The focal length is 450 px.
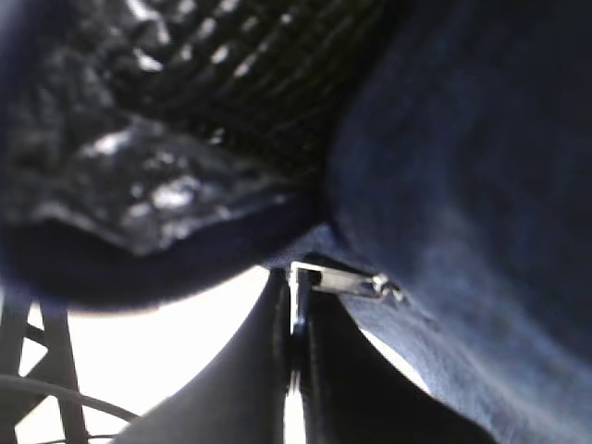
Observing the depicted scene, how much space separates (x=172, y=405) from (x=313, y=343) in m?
0.03

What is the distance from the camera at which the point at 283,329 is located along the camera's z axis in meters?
0.09

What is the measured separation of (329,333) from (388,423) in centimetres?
2.8

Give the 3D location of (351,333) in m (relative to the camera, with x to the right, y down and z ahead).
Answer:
(0.010, 0.024, 0.087)

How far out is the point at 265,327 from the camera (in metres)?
0.09

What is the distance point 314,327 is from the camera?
0.293 feet

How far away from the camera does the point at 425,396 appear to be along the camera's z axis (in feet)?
0.22

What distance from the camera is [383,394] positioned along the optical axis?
0.220 ft

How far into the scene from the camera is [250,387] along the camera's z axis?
7.0 centimetres

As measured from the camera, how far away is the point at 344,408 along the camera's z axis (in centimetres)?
6.3

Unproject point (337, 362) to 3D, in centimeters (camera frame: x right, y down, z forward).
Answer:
(0.7, 2.7, 7.7)

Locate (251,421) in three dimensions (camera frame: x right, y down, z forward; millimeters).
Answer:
(-6, 28, 60)

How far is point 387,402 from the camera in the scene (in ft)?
0.21

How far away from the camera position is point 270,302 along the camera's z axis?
0.325ft
